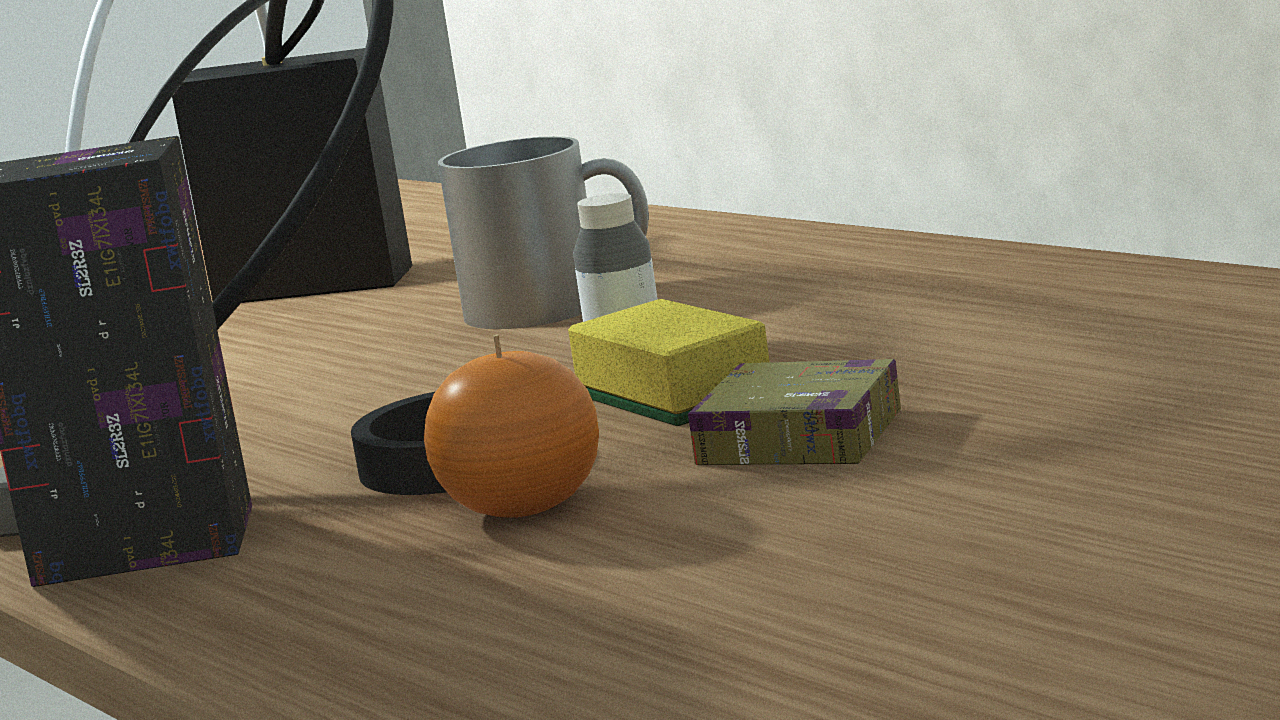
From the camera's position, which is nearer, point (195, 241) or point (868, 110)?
point (195, 241)

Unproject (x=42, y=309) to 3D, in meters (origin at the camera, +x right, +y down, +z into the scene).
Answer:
(-0.261, -0.022, 0.944)

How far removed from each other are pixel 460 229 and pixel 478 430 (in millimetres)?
386

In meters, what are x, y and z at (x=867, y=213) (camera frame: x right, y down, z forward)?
(0.167, -0.107, 1.583)

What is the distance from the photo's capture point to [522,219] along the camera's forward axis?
50.79 inches

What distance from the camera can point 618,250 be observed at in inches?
46.52

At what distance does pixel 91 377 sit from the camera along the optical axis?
3.128 ft

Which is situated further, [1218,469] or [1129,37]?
[1129,37]

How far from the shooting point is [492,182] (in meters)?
1.285

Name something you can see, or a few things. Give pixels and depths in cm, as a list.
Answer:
- bottle [611, 257]: 118.1 cm
- mug [522, 227]: 129.1 cm

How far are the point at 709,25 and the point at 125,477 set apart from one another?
2.652 ft

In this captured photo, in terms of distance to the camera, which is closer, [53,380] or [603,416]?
[53,380]

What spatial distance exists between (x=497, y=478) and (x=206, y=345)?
151 mm

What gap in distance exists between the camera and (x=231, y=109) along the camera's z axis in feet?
4.727

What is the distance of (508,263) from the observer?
129.7cm

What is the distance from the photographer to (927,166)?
1.524 meters

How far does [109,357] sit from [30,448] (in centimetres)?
5.5

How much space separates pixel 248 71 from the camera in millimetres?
1433
